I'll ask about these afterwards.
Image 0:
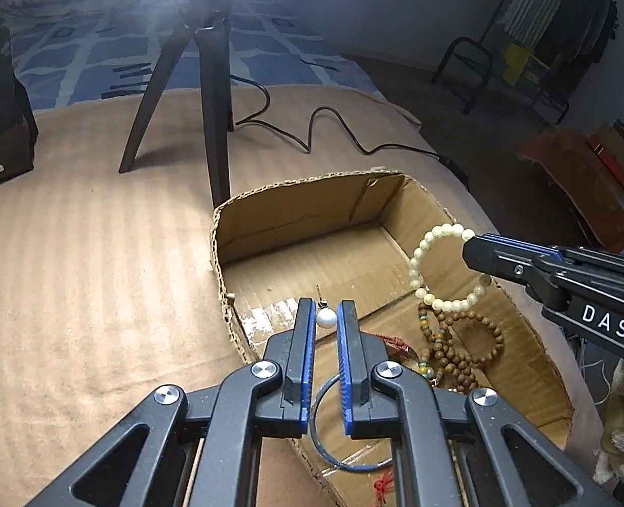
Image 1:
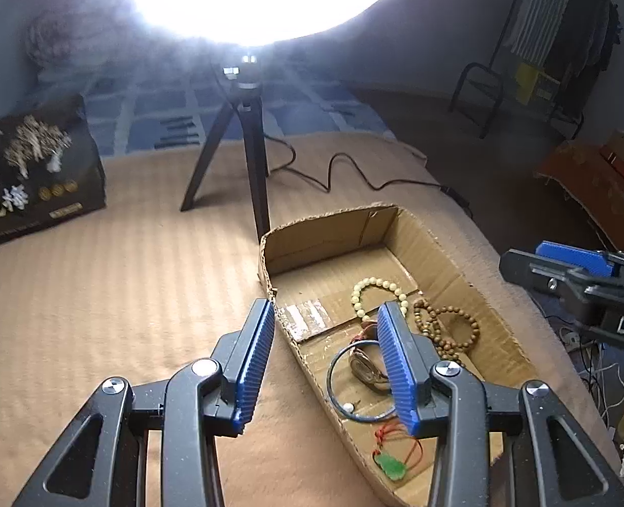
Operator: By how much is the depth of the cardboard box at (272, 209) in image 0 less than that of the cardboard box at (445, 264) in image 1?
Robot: 9.3 cm
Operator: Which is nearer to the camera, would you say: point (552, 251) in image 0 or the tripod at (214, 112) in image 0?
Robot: point (552, 251) in image 0
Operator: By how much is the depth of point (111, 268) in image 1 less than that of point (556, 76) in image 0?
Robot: 116.2 cm
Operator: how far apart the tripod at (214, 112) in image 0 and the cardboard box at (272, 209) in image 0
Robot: 8.3 cm
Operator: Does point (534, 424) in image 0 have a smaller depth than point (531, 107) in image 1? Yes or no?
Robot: yes
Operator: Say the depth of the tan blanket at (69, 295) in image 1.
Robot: 25.7 cm
